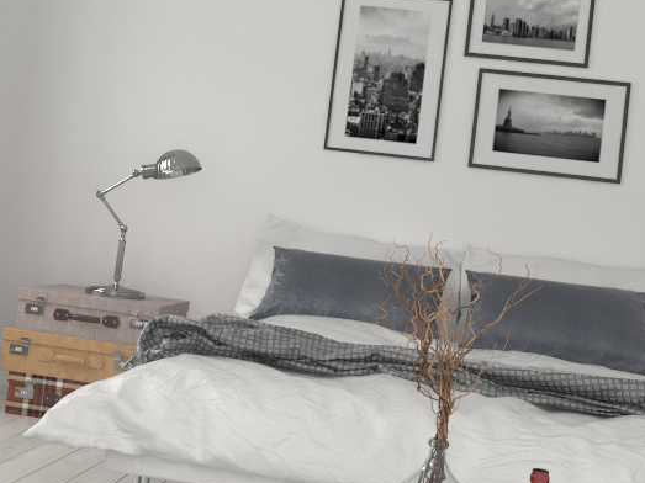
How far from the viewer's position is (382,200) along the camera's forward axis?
5.35m

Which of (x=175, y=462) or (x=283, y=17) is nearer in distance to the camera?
(x=175, y=462)

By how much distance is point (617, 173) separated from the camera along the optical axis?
5196 mm

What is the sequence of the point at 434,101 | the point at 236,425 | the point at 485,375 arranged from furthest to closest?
the point at 434,101 → the point at 485,375 → the point at 236,425

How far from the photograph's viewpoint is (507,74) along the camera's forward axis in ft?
17.3

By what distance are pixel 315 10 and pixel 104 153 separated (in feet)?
4.24

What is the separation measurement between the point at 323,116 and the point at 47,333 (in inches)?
66.3

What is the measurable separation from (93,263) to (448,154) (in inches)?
73.4

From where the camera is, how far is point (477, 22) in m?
5.29

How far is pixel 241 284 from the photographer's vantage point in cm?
544

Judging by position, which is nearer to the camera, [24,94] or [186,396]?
[186,396]

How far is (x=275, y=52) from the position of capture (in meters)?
5.43

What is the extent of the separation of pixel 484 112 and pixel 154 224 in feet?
5.67

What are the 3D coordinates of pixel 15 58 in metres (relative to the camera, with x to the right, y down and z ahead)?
(-1.59, -0.95, 5.61)

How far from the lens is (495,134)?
5.27 meters

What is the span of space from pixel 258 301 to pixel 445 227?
1020mm

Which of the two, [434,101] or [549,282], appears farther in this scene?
[434,101]

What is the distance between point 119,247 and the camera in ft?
16.5

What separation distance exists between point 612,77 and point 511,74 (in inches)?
18.8

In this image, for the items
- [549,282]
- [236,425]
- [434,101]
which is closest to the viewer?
[236,425]

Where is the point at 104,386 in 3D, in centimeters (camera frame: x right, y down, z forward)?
(-63, 41, 317)

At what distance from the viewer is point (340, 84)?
5377 millimetres

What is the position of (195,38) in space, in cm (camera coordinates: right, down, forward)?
(-64, -103, 548)
